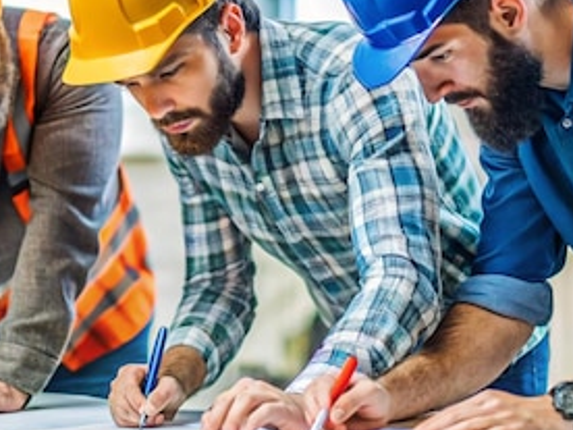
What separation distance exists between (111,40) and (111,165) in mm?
495

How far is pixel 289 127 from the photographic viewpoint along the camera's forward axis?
7.95 ft

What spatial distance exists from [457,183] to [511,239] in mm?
208

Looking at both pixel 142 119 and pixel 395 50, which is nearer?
pixel 395 50

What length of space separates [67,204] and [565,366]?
4.62m

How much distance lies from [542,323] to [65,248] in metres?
0.85

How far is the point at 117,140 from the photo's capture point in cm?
284

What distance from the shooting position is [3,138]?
2.78 meters

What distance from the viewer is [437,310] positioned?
7.44ft

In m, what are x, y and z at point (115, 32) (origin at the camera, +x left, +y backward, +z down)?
(0.27, -2.36, -0.28)

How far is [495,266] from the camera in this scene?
92.6 inches

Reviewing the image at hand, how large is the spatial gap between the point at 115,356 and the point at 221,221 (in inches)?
25.9

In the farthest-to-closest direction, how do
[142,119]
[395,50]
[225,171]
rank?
[142,119] → [225,171] → [395,50]

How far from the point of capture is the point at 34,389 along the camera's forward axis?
2.61 metres

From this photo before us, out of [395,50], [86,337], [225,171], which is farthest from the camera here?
[86,337]

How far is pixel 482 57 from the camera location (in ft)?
6.92

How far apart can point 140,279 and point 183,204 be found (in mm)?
633

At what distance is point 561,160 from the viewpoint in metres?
2.21

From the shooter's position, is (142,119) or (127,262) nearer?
(127,262)

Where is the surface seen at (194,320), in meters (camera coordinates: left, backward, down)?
(0.16, -2.57, 0.18)

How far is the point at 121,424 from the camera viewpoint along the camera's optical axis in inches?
91.0

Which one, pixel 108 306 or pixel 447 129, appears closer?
pixel 447 129

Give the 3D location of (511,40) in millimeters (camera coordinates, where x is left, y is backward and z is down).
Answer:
(-311, -2111, -241)
